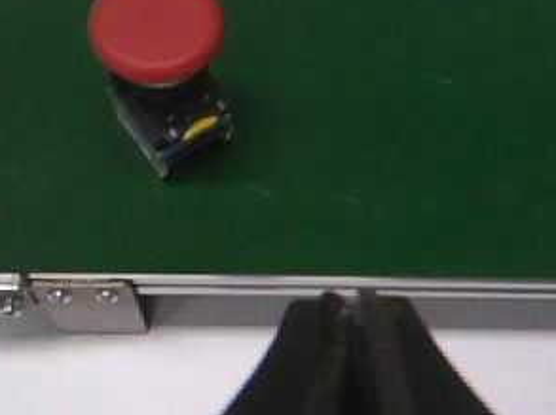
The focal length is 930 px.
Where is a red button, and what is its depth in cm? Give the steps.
Pixel: (158, 18)
Edges: (90, 26), (222, 26)
Size in pixels = 222 − 90 = 132 px
True size ≈ 3.8 cm
Distance from the camera = focal length × true size ÷ size in pixels = 930 × 3.8 ÷ 132 = 26.8 cm
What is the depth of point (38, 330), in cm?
36.6
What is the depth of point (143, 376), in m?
0.362
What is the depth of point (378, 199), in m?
0.327
